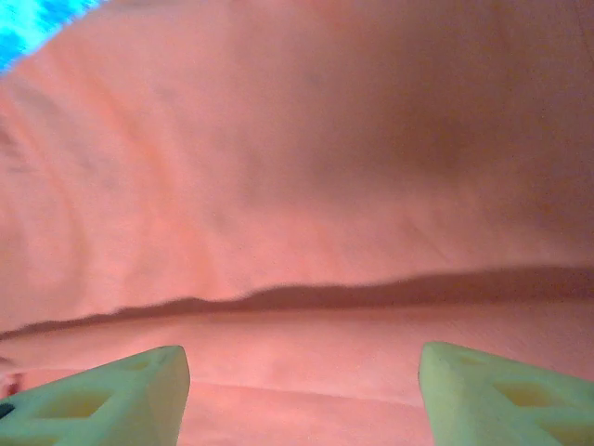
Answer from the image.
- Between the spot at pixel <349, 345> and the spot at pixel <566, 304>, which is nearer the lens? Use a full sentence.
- In the depth comparison of the spot at pixel <566, 304> and the spot at pixel <349, 345>, the closer one is the spot at pixel <566, 304>.
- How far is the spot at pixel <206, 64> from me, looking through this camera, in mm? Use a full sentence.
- The depth of the spot at pixel <206, 64> is 184 millimeters.
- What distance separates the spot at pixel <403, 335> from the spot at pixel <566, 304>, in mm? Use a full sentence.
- distance from the spot at pixel <403, 335> to the spot at pixel <566, 304> is roughly 59 millimeters
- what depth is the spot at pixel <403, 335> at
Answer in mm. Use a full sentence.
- The spot at pixel <403, 335> sits 149 millimeters from the camera.
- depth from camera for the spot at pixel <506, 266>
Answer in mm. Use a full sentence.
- The distance from the camera to the spot at pixel <506, 266> is 131 millimeters.
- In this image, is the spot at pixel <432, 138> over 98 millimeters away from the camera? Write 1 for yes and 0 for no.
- 1
